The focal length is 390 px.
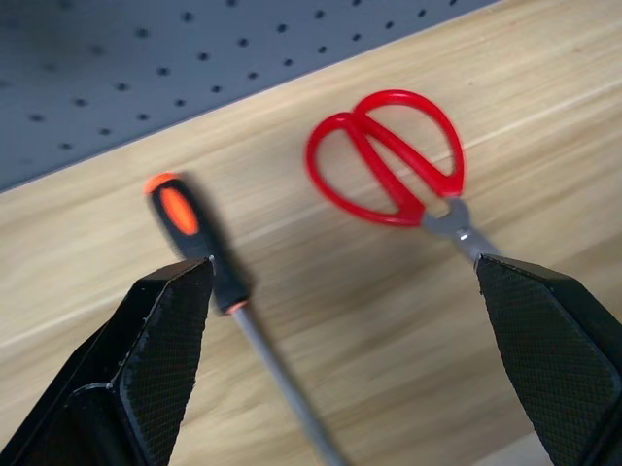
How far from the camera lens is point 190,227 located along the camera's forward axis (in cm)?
19.5

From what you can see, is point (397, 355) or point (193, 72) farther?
point (193, 72)

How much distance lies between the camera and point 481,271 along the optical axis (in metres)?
0.102

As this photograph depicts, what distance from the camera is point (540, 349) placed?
75 mm

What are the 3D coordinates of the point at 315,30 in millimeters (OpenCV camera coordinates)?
(4, -127, 235)

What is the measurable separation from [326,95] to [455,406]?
19.5cm

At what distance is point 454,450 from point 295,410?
69 mm

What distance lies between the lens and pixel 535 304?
77 mm

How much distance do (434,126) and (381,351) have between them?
0.455 feet

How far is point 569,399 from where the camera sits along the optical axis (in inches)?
2.63

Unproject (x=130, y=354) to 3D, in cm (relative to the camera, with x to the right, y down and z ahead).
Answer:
(-2.9, 2.0, 6.2)

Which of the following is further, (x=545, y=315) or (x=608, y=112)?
(x=608, y=112)

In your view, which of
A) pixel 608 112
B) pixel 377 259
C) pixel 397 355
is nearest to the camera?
pixel 397 355

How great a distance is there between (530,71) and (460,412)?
21.2 centimetres

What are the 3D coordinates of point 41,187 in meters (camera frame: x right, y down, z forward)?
(-0.169, -0.030, 0.240)

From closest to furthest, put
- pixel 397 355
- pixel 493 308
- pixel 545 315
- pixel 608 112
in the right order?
pixel 545 315 → pixel 493 308 → pixel 397 355 → pixel 608 112

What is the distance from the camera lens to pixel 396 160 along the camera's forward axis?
0.223 meters

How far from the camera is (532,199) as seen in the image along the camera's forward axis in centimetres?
20.4

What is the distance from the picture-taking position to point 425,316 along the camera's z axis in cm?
18.3

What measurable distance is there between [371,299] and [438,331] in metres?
0.035

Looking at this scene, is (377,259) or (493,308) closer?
(493,308)

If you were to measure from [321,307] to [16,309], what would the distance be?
0.544 feet

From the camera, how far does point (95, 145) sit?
24.5 cm
